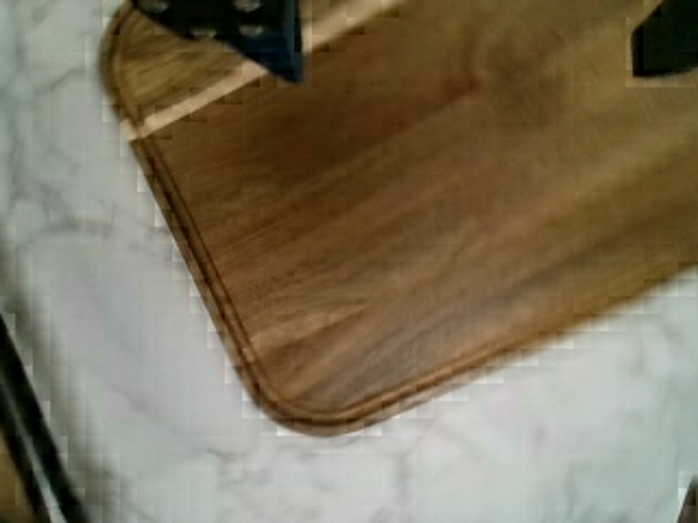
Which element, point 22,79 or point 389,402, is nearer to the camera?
point 389,402

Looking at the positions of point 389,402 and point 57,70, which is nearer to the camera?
point 389,402

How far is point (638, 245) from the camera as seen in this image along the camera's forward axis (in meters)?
0.405

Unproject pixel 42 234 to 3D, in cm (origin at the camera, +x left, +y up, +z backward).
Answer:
(19.9, 1.8, -43.4)

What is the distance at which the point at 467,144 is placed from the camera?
41.1cm

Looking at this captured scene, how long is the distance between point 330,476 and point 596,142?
0.258 meters

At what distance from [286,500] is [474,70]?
0.941ft

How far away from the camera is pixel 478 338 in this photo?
1.325 ft

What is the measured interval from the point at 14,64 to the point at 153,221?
0.141m

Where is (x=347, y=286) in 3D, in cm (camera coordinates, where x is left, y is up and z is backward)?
(0.1, -1.5, -40.8)

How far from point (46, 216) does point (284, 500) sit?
23.6cm

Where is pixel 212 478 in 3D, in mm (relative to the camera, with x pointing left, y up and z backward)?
(84, -134, -417)

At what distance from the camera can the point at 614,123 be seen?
0.409 meters

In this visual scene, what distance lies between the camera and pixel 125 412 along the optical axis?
1.391 feet

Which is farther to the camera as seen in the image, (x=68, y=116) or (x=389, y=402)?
(x=68, y=116)

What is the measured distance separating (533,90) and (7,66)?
33.9 cm

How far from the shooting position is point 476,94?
412mm

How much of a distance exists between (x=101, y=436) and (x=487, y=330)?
0.250 m

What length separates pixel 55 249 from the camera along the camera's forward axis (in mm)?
433

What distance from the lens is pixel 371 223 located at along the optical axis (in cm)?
41.0

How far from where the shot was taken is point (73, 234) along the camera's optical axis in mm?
433
